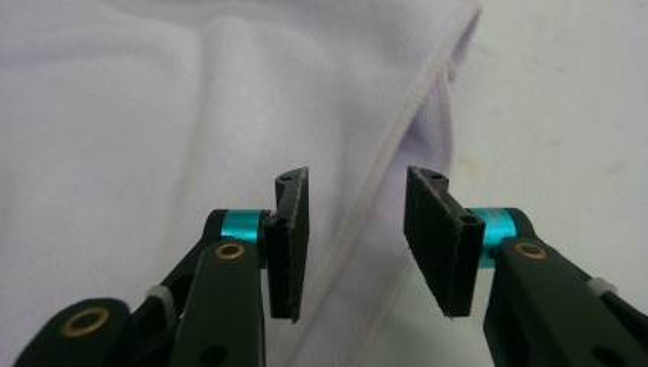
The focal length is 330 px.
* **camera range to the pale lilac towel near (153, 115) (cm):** 17
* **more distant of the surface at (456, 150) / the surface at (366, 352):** surface at (456, 150)
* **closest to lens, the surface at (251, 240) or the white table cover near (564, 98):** surface at (251, 240)
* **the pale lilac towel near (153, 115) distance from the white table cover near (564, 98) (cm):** 20
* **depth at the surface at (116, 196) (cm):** 14
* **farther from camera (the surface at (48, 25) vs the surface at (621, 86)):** surface at (48, 25)
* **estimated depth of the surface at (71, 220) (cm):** 14
